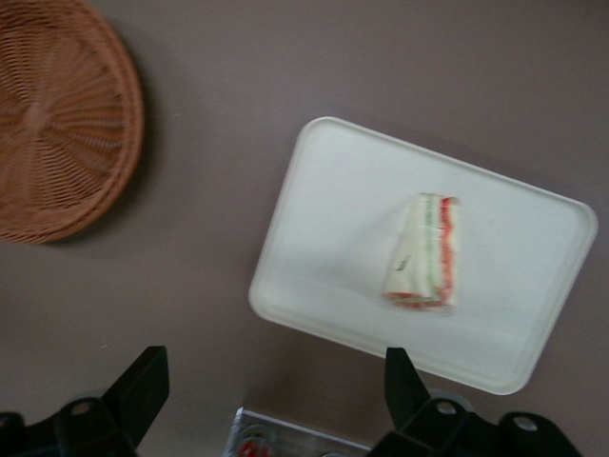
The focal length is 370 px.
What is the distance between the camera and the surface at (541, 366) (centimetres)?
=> 48 centimetres
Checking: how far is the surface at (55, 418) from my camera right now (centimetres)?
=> 10 centimetres
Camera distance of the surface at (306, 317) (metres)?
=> 0.48 metres
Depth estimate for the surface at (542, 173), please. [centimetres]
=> 44 centimetres
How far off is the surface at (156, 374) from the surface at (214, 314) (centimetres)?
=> 36 centimetres
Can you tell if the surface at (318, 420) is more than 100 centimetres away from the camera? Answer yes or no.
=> no
